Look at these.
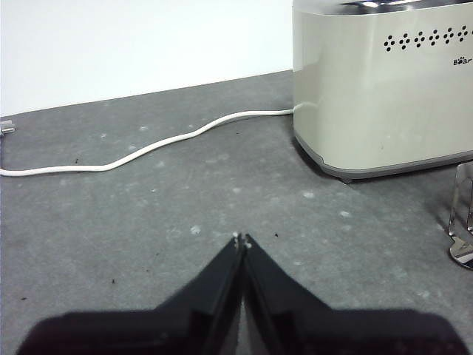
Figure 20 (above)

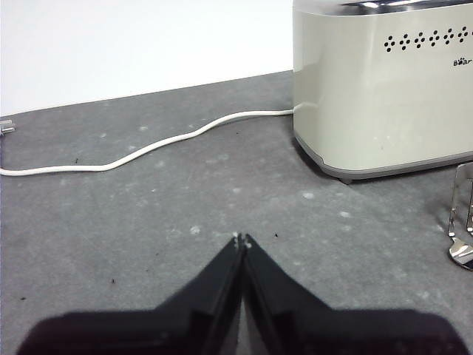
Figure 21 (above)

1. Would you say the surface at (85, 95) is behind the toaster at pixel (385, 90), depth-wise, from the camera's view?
yes
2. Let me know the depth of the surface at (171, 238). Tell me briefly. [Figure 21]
Somewhere near 12.5 inches.
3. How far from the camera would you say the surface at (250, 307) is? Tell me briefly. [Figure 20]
Roughly 4.1 inches.
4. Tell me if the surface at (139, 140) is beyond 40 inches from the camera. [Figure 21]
no
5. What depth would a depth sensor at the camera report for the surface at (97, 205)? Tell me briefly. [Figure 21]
Roughly 14.8 inches from the viewpoint.
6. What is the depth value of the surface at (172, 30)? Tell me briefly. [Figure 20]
Approximately 26.7 inches.
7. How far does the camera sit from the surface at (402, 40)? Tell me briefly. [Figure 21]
11.0 inches from the camera.
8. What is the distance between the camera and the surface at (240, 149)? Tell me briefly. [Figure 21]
Estimated at 18.0 inches.
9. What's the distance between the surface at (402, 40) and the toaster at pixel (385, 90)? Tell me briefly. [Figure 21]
Around 1.6 inches.
